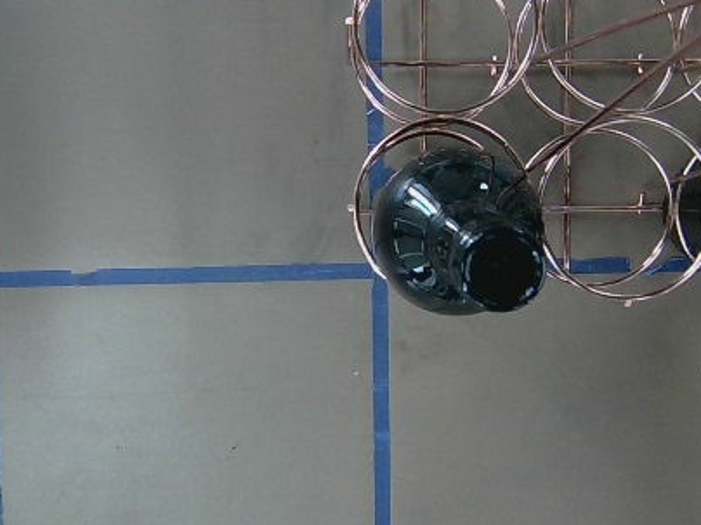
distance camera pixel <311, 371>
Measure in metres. 0.497 m
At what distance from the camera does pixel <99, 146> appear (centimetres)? 48.9 cm
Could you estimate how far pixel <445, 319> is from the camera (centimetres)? 49.2 cm
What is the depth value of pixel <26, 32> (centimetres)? 48.5 cm
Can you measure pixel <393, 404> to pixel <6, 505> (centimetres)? 25.2 cm
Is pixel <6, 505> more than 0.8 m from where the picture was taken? No
